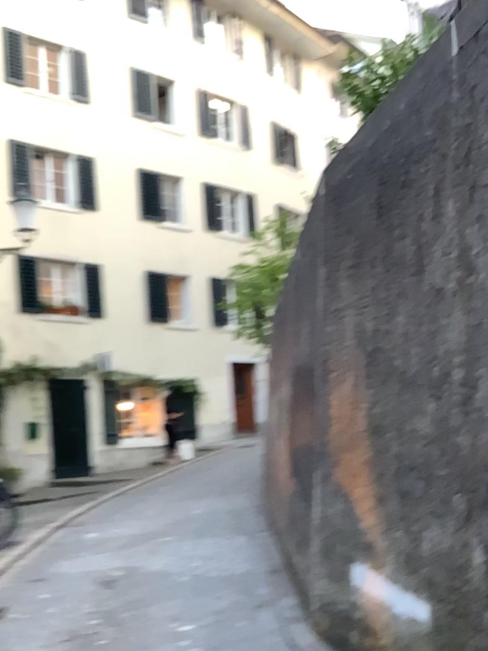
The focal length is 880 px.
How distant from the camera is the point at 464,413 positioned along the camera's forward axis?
3.30 metres

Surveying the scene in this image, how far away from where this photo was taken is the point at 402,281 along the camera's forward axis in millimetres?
3963

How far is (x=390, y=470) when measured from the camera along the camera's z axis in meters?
3.99

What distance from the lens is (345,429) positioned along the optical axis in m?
4.57

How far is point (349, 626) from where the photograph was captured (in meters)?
4.34

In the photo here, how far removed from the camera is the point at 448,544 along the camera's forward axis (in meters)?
3.34

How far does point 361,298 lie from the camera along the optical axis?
4.44 meters

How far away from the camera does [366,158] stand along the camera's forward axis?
464 centimetres

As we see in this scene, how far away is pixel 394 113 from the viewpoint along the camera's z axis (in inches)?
169
